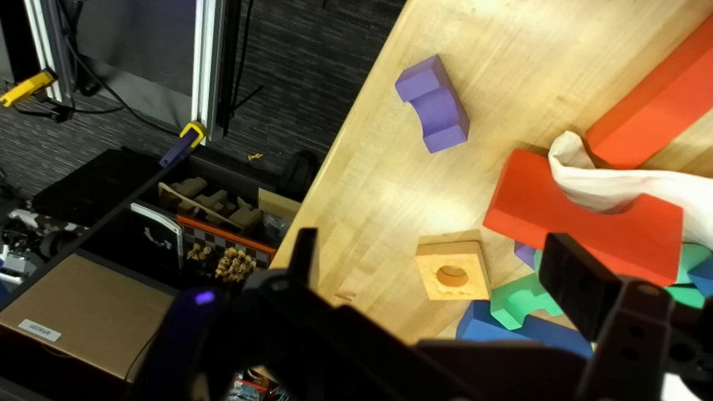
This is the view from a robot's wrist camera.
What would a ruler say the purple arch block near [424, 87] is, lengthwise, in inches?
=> 3.1 inches
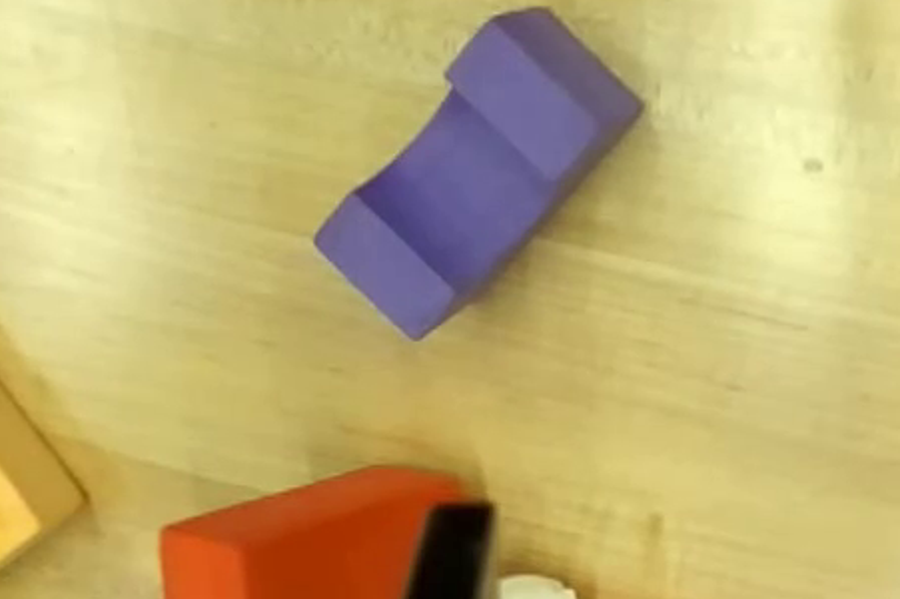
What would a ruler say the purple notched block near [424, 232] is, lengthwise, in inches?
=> 3.2 inches
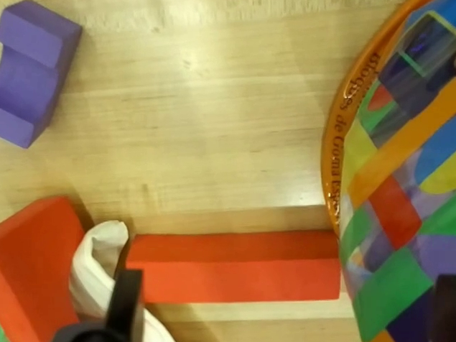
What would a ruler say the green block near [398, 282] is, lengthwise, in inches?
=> 1.3 inches
